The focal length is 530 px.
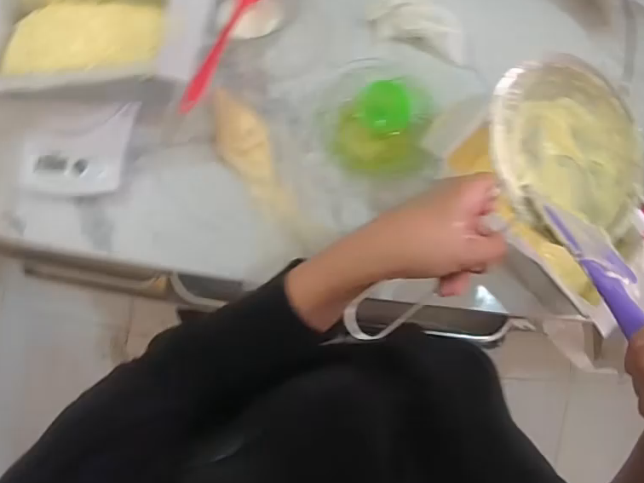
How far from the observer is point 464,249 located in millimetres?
314

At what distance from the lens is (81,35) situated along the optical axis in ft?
1.448

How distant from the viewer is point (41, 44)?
1.414 ft

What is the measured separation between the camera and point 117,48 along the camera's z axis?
0.436 metres

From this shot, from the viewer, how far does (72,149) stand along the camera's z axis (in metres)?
0.485

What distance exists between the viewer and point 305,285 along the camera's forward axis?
324 mm

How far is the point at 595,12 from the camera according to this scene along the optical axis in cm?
57.3

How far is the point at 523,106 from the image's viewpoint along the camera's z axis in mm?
410

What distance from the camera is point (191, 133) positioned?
20.07 inches
